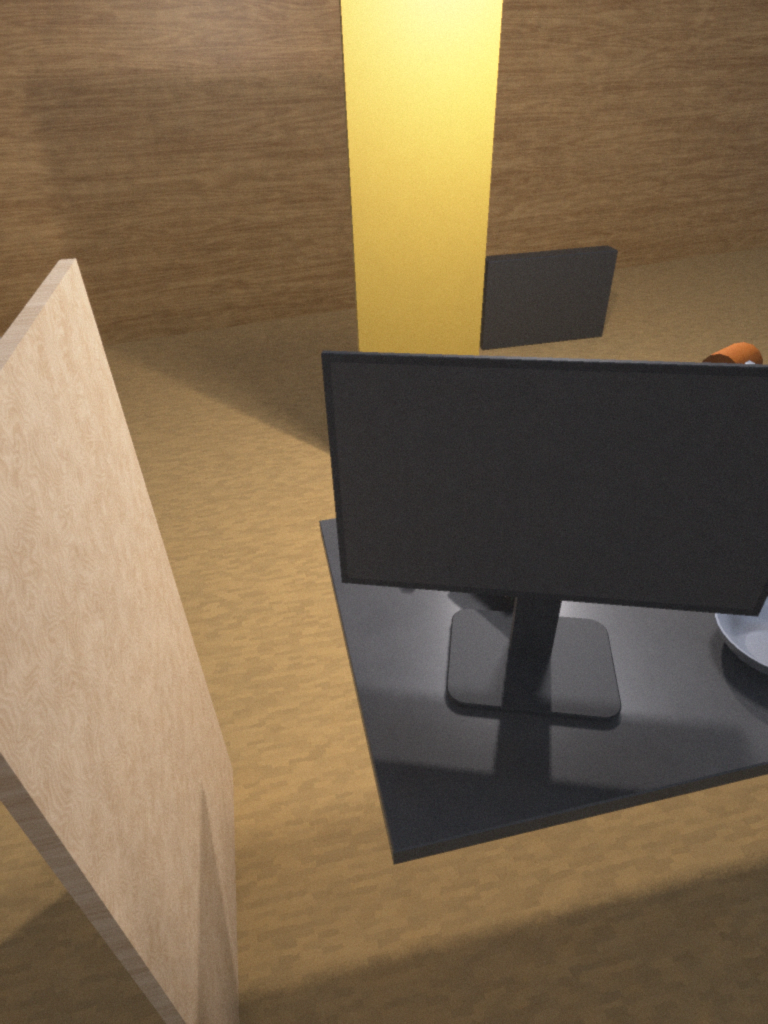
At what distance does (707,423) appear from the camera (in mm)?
609

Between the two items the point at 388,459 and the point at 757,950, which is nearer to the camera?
the point at 388,459

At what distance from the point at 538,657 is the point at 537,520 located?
0.782 feet

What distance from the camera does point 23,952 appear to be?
1221mm

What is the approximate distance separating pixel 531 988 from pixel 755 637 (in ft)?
2.607

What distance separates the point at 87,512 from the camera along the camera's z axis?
70.0 centimetres

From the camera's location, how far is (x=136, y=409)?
10.087 ft

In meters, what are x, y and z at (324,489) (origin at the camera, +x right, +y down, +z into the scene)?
(-0.235, -0.089, 2.474)

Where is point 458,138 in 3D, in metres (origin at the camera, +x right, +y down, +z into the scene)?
(0.229, -1.150, 1.928)

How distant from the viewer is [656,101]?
4116mm

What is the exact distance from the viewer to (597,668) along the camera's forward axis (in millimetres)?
832

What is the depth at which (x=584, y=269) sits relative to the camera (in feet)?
11.131

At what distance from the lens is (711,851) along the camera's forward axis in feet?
4.390

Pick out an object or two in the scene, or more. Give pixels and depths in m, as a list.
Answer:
- monitor [549,503]: 0.691 m

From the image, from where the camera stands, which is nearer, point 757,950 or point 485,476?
point 485,476

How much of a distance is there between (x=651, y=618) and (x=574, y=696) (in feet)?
0.671

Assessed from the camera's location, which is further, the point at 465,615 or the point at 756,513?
the point at 465,615

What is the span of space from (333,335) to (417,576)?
3.241 m
